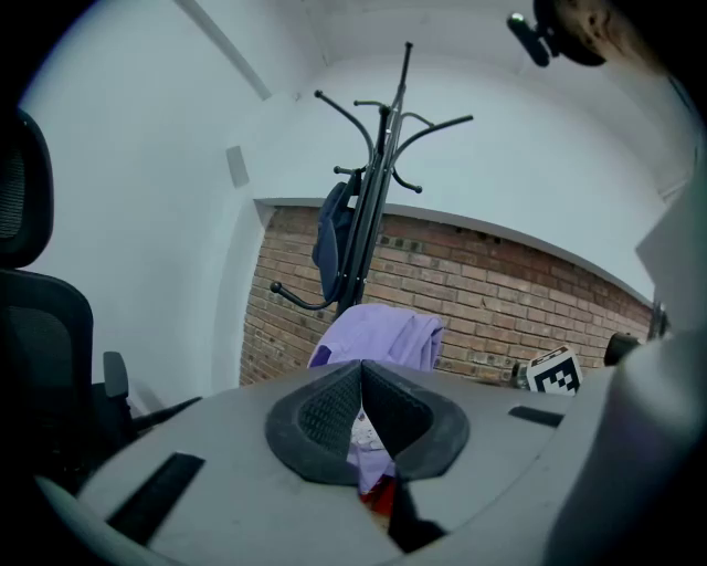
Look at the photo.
Can you tell how far the black coat rack at (x=382, y=178) is from the camera (millimeters)? Digits only.
307
Could you tell me how far apart the dark garment at (x=331, y=239) and the black coat rack at (x=382, y=178) really are (millimeters)? Digits only.
169
Tell me how far into the scene the spot at (x=295, y=233) sits, measured from the camera. (Unit: millimeters) Digits only.
866
please estimate depth for the dark garment at (x=331, y=239)
(Unit: millimeters) Digits only.
287
